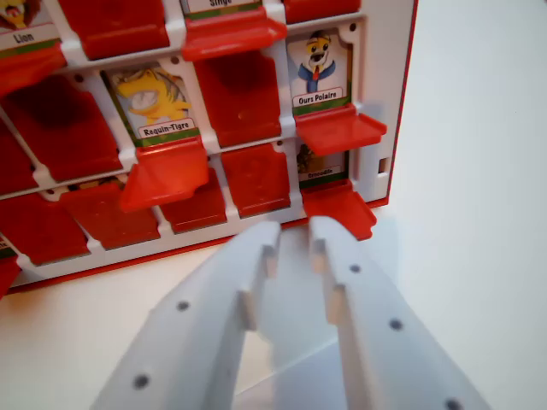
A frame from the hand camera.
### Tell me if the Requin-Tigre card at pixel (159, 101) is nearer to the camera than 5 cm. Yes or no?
No

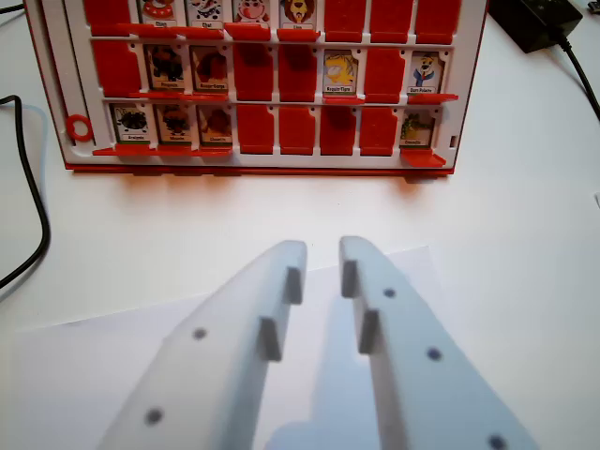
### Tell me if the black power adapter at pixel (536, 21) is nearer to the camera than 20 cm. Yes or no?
No

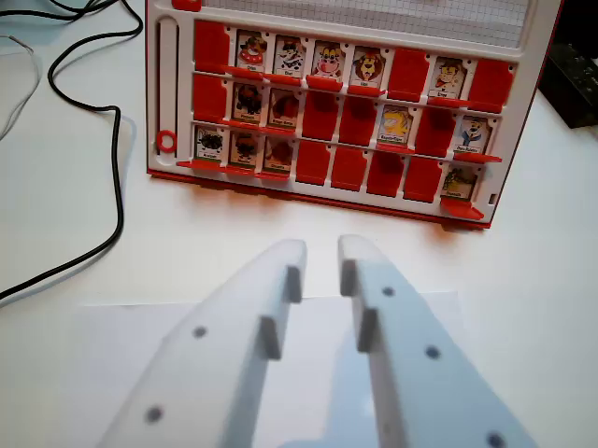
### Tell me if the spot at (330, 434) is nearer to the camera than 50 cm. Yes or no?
Yes

